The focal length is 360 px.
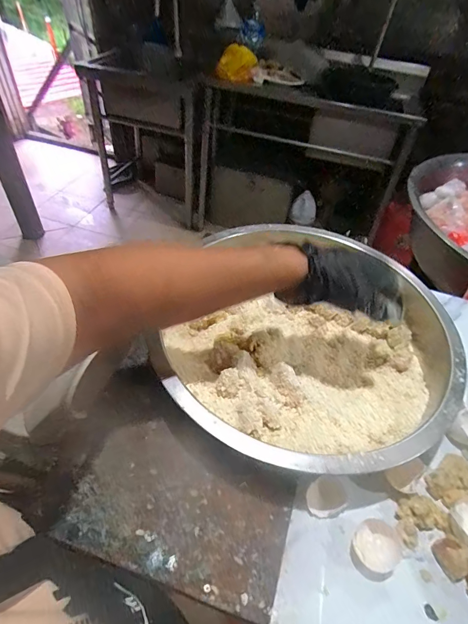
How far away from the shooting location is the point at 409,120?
1.649 metres

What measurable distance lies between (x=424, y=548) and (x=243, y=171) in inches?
82.51

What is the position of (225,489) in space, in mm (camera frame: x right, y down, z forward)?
(-9, 186, 377)

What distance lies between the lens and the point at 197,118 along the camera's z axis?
1843 mm

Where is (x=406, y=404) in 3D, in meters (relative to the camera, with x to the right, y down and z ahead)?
(0.202, 0.109, 0.421)

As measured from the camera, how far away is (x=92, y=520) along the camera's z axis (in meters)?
0.345

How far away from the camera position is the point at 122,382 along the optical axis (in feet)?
1.495

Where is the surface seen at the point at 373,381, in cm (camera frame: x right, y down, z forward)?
(18.2, 9.1, 47.1)

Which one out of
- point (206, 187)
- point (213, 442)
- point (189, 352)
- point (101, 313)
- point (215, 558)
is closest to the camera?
point (101, 313)

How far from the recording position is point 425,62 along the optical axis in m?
1.831

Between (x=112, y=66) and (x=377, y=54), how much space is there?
1.323m

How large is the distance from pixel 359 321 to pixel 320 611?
1.124 feet

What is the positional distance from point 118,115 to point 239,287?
209.1cm

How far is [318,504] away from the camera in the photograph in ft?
1.195

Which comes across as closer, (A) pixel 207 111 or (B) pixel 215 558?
(B) pixel 215 558

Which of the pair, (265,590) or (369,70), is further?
(369,70)

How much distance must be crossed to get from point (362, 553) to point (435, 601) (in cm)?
7.7

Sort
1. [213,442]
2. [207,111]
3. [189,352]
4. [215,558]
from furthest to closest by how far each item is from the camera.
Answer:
1. [207,111]
2. [189,352]
3. [213,442]
4. [215,558]

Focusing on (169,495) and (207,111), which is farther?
(207,111)

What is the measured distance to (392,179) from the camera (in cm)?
178.9

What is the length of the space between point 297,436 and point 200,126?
6.311ft

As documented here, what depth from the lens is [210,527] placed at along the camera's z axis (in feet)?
1.154

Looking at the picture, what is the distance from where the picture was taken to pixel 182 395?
362 mm
